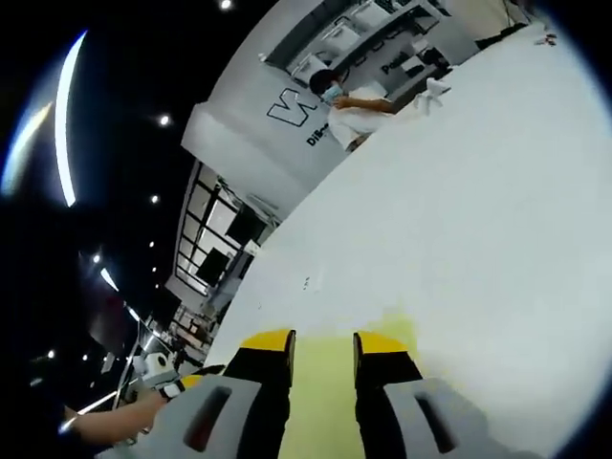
Of point x=207, y=153 and point x=320, y=330, the one with the larger depth is point x=207, y=153.
Of point x=307, y=314 and point x=193, y=207, the one with the larger depth is point x=193, y=207.
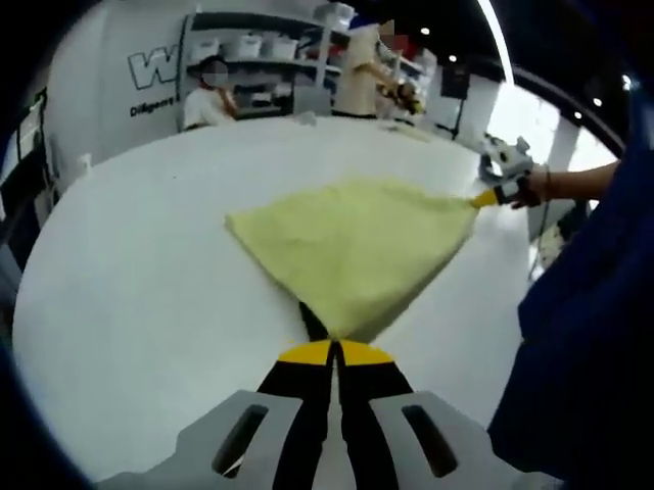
Of point x=239, y=250 and point x=285, y=347, the one with the larger depth is point x=239, y=250.
Of point x=508, y=291 and point x=379, y=155, the one with the larger depth is point x=379, y=155.
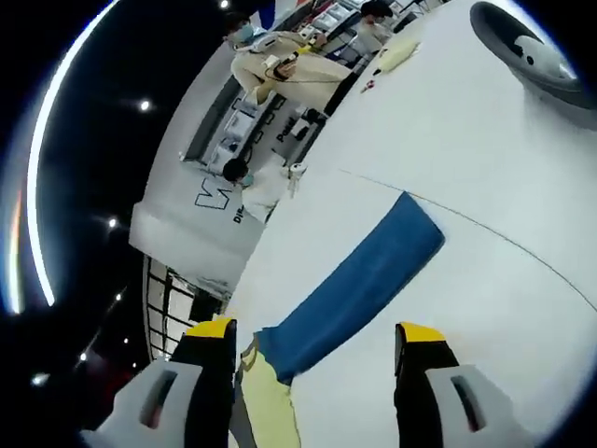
Of point x=182, y=206 and point x=305, y=194, the one with the larger depth is point x=182, y=206.
Of point x=244, y=331 and point x=184, y=189, the one with the larger depth is point x=184, y=189.
